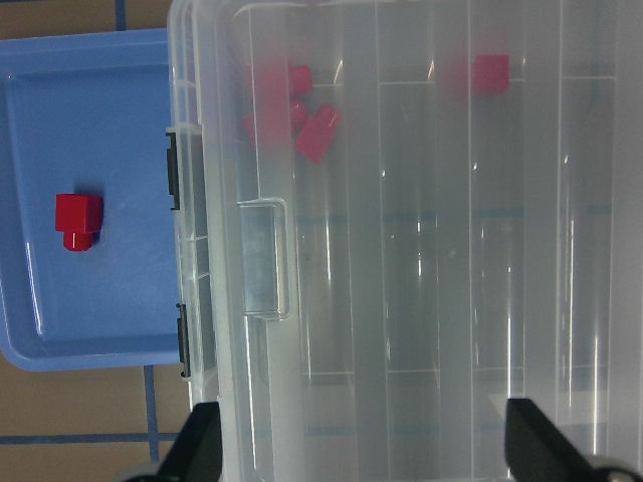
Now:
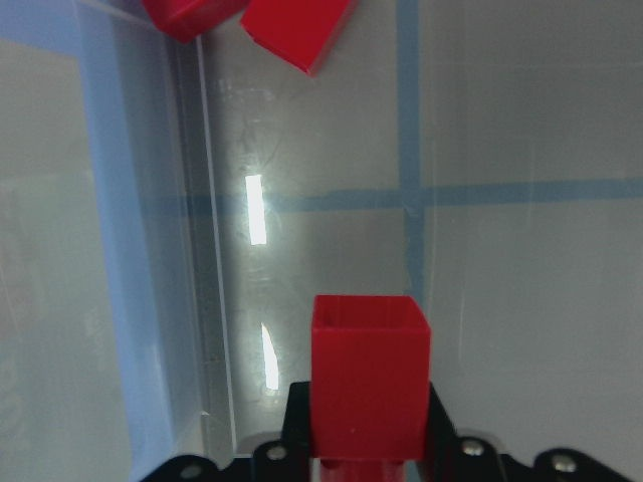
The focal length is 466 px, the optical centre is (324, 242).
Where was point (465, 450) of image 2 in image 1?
on the gripper
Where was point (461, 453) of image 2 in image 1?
on the gripper
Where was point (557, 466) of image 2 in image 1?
on the gripper
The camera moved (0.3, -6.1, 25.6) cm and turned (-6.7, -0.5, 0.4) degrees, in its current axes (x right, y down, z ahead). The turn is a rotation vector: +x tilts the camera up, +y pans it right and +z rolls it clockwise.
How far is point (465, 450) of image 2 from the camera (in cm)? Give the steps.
In image 1: it moves with the camera, so can't triangulate
Depth by eye ~ 11.1 cm
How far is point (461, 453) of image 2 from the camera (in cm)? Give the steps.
In image 1: it moves with the camera, so can't triangulate
Depth by eye ~ 11.0 cm
